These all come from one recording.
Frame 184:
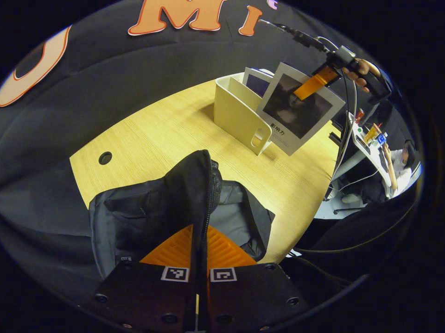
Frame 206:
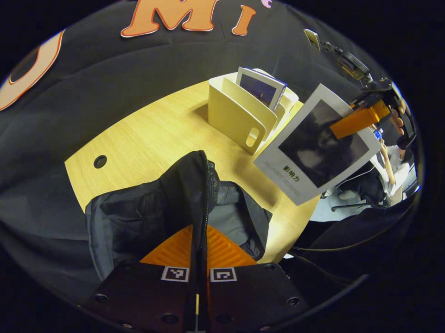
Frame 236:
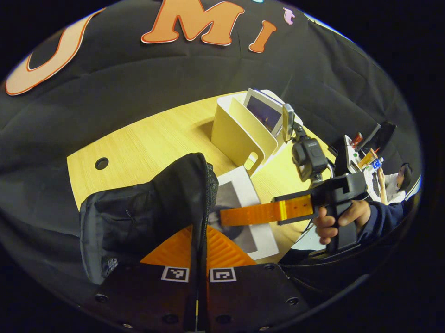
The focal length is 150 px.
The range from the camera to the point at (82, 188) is 33.4 centimetres.
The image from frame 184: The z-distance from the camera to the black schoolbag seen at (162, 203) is 31.9 centimetres.
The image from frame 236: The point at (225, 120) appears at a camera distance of 44.4 centimetres.
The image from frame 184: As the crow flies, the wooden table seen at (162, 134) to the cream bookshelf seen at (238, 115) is 28.2 centimetres.
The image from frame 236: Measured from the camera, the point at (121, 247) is 22.8 centimetres away.
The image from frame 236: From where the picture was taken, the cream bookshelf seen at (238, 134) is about 43.7 centimetres away.
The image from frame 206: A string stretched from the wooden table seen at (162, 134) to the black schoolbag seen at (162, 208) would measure 31.4 centimetres.
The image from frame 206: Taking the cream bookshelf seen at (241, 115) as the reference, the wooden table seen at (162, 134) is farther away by 8.9 centimetres.
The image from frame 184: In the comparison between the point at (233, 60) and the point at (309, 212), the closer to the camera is the point at (309, 212).
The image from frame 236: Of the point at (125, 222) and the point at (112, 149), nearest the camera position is the point at (125, 222).
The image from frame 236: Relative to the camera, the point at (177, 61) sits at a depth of 39.8 centimetres.
